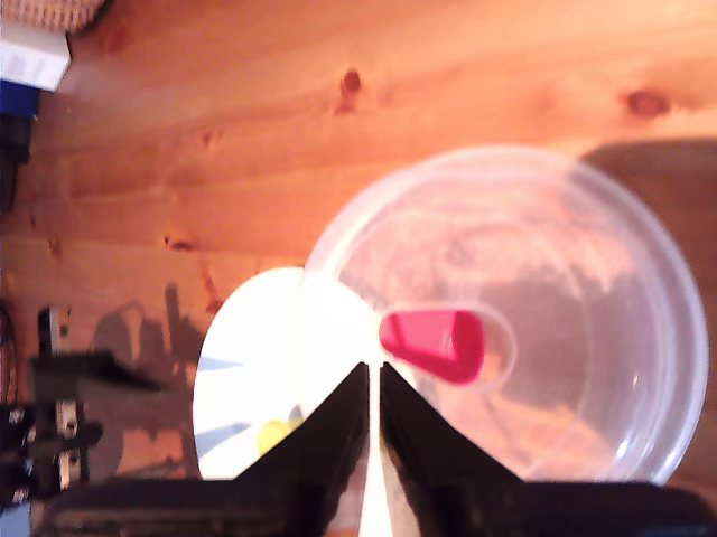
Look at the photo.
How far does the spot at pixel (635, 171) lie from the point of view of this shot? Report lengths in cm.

21.9

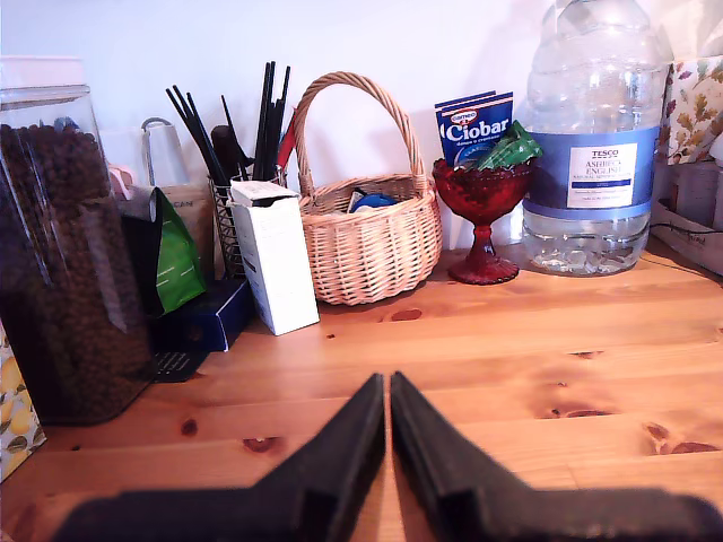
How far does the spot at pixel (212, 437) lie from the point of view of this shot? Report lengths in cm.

42.7

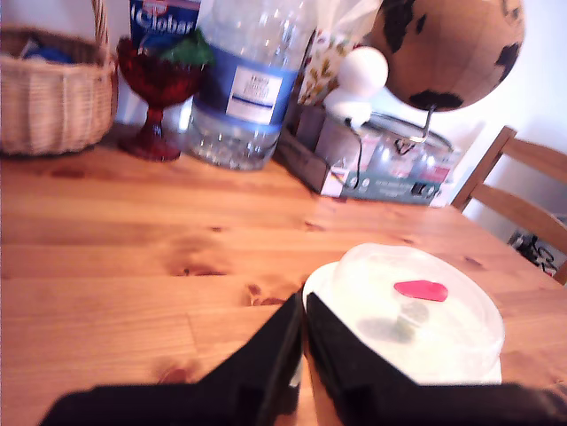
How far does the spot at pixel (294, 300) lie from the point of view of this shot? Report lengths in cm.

12.3

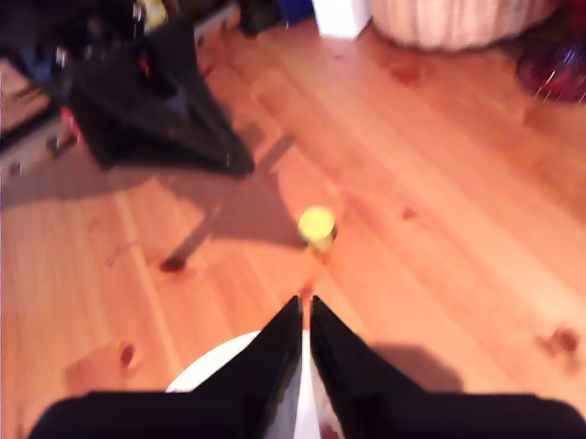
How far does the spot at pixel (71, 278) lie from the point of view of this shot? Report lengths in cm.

41.5

